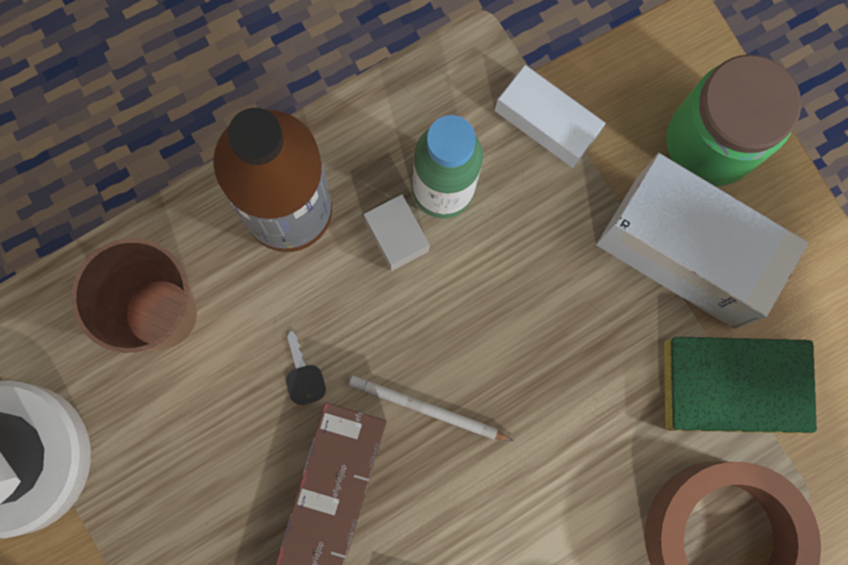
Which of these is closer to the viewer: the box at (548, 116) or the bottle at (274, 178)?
bottle

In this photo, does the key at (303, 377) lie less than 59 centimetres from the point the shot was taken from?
No

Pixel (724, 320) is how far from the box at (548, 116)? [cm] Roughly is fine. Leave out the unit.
19

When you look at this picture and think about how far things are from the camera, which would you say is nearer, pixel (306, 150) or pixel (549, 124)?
pixel (306, 150)

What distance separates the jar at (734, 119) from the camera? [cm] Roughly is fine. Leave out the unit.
70

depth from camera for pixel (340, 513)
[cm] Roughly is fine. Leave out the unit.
71

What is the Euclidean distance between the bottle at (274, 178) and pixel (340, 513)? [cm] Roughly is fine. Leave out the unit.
23

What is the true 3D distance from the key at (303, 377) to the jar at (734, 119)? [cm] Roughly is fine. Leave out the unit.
34

